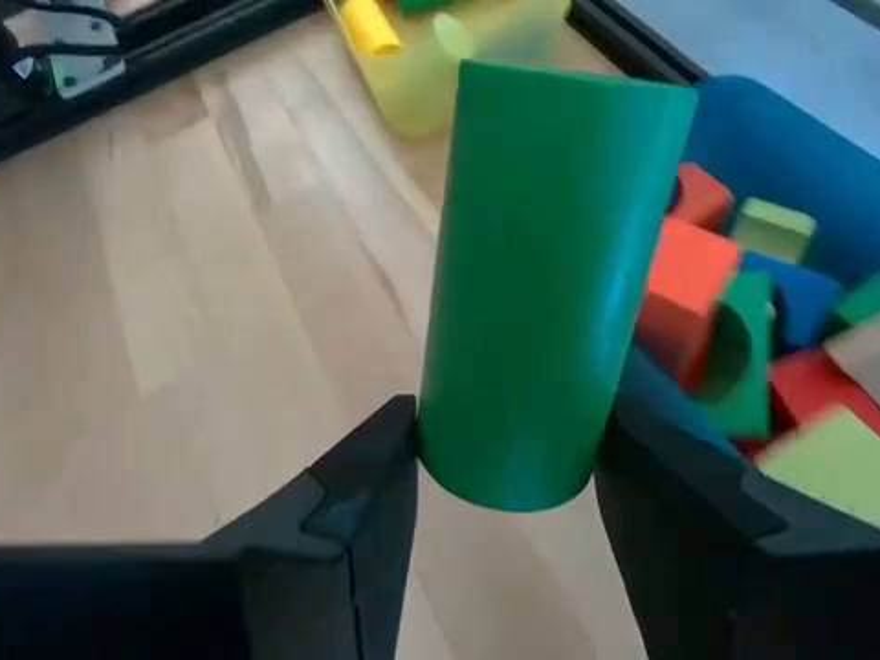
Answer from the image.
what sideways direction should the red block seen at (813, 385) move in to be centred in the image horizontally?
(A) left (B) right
(A)
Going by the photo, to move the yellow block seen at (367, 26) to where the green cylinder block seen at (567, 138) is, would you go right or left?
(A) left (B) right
(B)
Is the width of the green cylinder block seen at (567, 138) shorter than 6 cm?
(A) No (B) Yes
(B)
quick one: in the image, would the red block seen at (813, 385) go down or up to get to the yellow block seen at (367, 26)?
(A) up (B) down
(A)
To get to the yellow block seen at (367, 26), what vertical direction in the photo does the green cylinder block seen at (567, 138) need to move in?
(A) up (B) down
(A)
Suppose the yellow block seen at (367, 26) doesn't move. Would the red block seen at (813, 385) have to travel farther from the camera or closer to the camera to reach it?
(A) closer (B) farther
(B)
